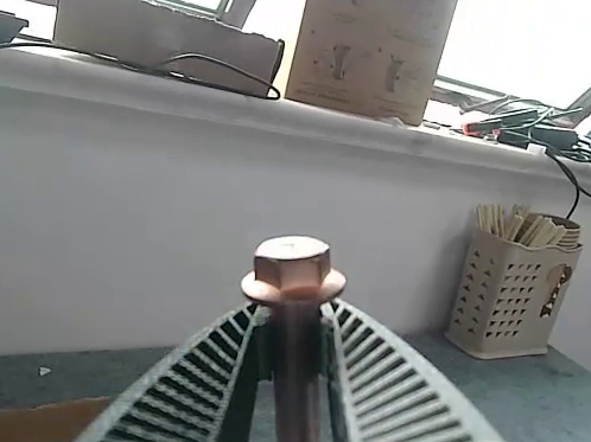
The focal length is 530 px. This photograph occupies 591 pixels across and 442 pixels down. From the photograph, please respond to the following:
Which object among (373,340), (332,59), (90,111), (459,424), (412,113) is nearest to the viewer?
(459,424)

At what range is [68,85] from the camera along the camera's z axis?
39.3cm

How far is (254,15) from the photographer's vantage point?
0.674 metres

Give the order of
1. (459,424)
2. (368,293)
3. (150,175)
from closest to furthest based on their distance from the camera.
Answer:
(459,424) < (150,175) < (368,293)

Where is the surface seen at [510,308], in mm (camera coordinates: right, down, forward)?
(270, 110, 670)

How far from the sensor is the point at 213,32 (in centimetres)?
43.7

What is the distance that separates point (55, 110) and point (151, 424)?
15.41 inches

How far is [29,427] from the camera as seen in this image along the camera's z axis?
34.6 centimetres

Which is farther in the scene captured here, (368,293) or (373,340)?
(368,293)

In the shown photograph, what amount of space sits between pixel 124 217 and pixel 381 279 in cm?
31.5

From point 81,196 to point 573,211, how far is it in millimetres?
636

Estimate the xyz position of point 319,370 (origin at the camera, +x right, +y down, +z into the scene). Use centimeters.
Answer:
(0.6, 3.6, 12.7)

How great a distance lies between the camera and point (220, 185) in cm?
50.8

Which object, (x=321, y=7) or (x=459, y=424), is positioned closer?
(x=459, y=424)

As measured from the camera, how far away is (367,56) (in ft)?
1.771

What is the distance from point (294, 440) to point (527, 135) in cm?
65.9

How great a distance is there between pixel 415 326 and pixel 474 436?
2.111 feet

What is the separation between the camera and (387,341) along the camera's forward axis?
109 mm

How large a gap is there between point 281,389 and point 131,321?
423 millimetres

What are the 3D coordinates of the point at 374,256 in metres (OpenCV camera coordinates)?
(0.093, 0.042, 0.627)

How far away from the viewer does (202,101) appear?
1.446 feet

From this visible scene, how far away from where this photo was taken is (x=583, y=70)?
870 millimetres

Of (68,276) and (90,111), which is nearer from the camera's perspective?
(90,111)
